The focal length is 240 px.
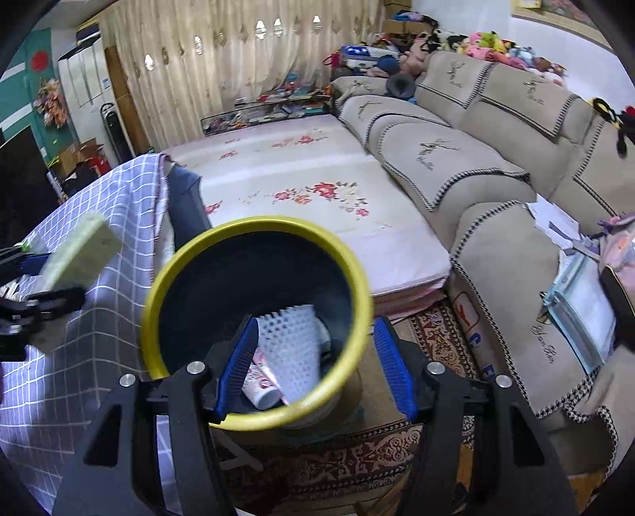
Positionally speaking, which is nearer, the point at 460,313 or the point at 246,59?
the point at 460,313

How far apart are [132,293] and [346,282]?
240 millimetres

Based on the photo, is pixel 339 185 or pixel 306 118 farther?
pixel 306 118

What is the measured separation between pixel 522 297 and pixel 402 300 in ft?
1.42

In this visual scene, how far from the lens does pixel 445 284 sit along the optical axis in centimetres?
84.3

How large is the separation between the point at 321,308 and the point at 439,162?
0.78 m

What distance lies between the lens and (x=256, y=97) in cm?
213.9

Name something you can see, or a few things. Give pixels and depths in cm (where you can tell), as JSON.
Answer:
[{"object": "bin", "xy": [254, 234], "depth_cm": 29.2}, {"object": "beige sofa", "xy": [496, 167], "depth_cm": 72.8}, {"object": "small floral-printed tube", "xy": [262, 385], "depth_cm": 30.7}, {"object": "white foam net sleeve", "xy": [294, 349]}, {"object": "box", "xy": [79, 250]}, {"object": "patterned rug", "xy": [357, 449], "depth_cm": 59.8}]

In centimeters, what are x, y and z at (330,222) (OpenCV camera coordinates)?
(5.9, -15.4, 99.5)

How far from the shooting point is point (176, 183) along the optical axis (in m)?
0.42

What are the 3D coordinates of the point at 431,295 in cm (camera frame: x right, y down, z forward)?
(44.5, 13.7, 85.5)

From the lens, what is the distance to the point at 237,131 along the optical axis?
1.95 metres

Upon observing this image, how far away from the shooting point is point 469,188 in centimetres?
69.0

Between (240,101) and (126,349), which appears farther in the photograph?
(240,101)

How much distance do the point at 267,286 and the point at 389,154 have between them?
102.5 centimetres

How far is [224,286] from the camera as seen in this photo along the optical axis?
0.32 meters

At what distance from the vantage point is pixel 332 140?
1593 mm

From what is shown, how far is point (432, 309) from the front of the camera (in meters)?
0.91
